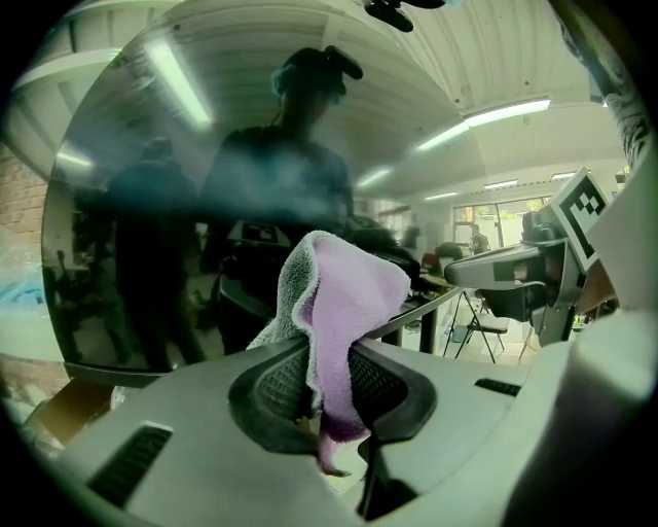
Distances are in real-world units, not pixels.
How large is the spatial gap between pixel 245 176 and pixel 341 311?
0.417 feet

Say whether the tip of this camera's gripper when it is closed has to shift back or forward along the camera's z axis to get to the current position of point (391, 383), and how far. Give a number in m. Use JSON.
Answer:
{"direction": "back", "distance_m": 0.053}

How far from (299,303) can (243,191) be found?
9.7 centimetres

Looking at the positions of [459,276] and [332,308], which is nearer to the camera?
[332,308]

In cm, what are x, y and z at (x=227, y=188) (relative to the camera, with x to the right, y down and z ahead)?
(-7.9, -5.7, 10.2)

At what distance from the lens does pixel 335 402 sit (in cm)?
8.4

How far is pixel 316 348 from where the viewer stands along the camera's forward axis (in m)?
0.086

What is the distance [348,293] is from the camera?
10.2 centimetres

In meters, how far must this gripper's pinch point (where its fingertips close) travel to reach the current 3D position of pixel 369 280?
0.045

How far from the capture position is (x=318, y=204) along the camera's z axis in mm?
146

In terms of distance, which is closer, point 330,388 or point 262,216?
point 330,388

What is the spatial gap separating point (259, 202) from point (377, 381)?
14.6cm

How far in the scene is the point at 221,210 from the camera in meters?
0.102

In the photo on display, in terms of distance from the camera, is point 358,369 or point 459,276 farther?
point 459,276

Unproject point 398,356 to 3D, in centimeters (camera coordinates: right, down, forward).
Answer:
(3.5, 4.8, 6.7)

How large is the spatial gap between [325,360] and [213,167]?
0.162m

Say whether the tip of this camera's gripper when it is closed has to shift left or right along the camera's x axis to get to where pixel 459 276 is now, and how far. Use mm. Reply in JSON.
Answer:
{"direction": "right", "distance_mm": 133}

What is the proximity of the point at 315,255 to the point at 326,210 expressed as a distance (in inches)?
2.54

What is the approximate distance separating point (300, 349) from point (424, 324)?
0.568 m

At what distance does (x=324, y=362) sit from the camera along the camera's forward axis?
87mm

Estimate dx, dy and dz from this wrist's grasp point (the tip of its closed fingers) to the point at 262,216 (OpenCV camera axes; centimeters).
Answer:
(-6.4, -9.2, 1.4)

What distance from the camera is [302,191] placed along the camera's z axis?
0.464ft

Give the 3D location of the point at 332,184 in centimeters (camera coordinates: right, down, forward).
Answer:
(0.4, -8.0, 15.2)

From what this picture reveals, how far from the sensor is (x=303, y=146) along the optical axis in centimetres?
13.0

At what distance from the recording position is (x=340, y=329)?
0.094 m
